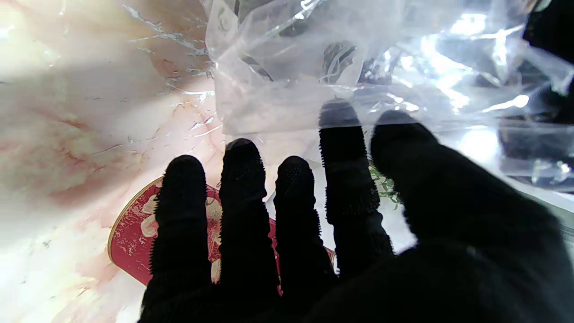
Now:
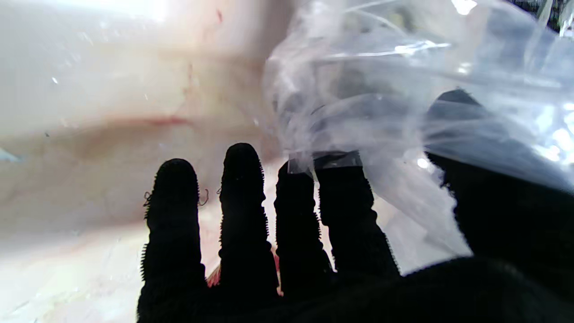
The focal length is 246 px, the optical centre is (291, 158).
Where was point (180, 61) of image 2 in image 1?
out of view
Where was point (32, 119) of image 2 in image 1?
out of view
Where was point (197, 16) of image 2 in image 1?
out of view
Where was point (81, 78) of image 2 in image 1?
out of view
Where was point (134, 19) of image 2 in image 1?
out of view
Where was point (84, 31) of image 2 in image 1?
out of view
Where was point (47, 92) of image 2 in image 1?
out of view
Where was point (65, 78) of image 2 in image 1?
out of view
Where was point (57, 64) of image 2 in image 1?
out of view
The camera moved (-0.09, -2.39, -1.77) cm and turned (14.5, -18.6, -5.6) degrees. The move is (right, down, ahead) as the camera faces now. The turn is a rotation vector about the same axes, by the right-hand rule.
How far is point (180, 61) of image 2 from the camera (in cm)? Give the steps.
Match in image 1: out of view, so can't triangulate
Estimated depth ≈ 15.2 cm
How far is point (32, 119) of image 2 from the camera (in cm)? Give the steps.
Match in image 1: out of view, so can't triangulate
Estimated depth ≈ 11.1 cm
